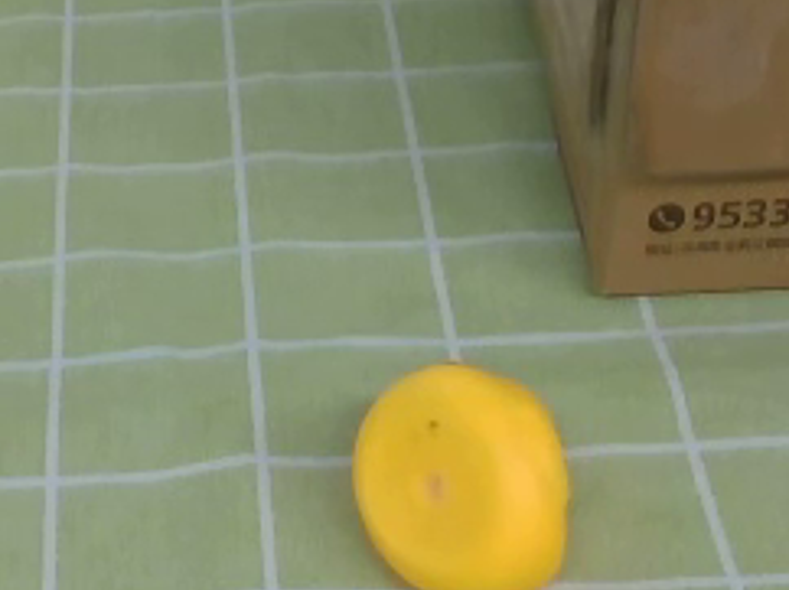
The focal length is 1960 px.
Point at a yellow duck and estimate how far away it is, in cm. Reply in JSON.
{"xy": [458, 484], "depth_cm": 36.8}
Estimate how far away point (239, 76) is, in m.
0.522
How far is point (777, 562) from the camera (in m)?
0.383
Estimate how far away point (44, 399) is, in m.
0.429
